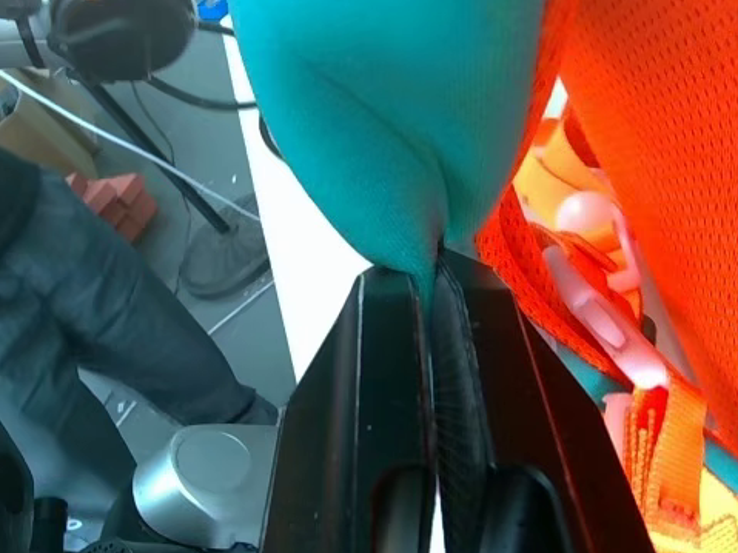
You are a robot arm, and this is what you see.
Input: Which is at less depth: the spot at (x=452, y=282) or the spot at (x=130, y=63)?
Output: spot at (x=452, y=282)
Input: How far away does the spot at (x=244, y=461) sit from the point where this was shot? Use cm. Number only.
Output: 40.2
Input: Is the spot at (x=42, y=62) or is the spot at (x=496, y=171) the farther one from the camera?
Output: spot at (x=42, y=62)
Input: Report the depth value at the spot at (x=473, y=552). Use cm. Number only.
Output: 6.3
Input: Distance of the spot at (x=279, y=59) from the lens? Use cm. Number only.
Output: 7.4
